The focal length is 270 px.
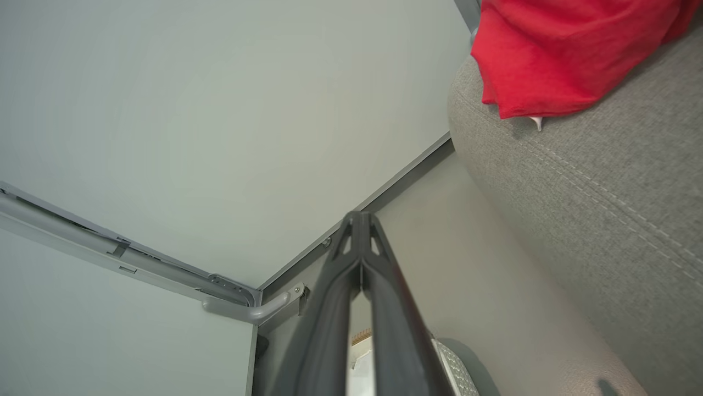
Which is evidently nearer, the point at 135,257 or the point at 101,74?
the point at 101,74

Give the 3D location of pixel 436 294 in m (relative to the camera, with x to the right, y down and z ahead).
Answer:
(0.179, 0.204, 0.560)

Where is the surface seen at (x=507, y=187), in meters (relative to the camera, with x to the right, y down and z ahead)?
(0.153, -0.009, 0.262)

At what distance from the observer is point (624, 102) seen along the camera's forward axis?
0.162 metres

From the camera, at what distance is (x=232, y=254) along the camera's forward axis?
32.04 inches

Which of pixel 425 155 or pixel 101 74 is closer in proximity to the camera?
pixel 101 74

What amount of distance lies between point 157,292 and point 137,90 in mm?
478

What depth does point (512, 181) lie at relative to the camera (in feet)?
0.819

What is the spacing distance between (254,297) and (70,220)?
54.2cm

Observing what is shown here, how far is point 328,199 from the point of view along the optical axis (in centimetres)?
75.4

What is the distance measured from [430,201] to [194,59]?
2.013ft

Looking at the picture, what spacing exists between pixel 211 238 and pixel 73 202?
32.6 centimetres

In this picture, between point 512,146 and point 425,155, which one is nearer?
point 512,146

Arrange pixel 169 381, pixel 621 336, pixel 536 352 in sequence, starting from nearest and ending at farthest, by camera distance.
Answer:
pixel 621 336
pixel 536 352
pixel 169 381

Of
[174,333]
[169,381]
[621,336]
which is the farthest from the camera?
[174,333]

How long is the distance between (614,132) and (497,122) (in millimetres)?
103

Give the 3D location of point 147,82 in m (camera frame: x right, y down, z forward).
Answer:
(-0.399, -0.224, 0.513)

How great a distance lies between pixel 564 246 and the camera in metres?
0.203

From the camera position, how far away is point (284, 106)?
0.589 meters

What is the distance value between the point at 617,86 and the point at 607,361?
0.377 metres

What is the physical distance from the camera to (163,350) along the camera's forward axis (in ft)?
1.945

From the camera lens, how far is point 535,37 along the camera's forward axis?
0.658ft

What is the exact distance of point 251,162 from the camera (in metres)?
0.653
